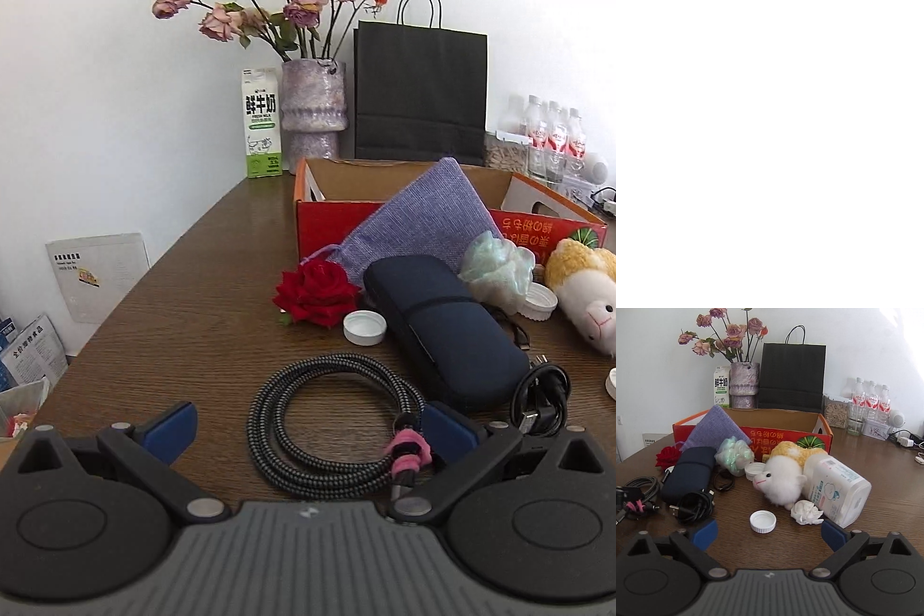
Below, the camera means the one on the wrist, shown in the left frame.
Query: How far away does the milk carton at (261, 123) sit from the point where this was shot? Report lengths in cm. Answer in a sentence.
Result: Relative to the camera, the milk carton at (261, 123) sits at a depth of 63.6 cm.
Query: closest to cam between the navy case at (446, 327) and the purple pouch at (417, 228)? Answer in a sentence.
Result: Of the two, the navy case at (446, 327) and the purple pouch at (417, 228), the one nearest the camera is the navy case.
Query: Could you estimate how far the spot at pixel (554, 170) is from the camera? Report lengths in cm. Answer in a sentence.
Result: The distance between the lens and the spot at pixel (554, 170) is 57.6 cm.
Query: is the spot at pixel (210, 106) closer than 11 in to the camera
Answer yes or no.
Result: no
